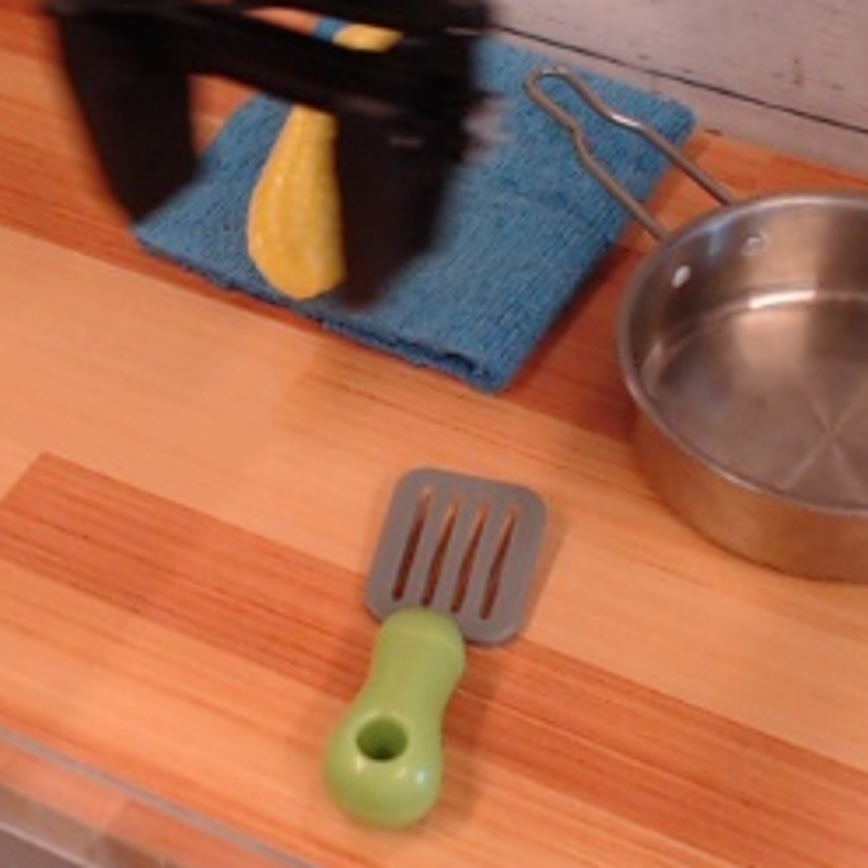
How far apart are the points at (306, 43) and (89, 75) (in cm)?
4.7
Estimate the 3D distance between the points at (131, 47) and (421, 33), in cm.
6.5
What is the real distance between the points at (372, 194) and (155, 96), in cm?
6.5
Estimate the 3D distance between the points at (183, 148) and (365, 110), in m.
0.078
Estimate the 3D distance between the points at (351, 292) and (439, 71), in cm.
4.9
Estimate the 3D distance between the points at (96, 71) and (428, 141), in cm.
7.1
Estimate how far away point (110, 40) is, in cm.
40.8
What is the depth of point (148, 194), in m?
0.438
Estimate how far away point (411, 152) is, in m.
0.383
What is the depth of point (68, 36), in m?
0.410
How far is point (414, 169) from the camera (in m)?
0.387
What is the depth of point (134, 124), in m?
0.426
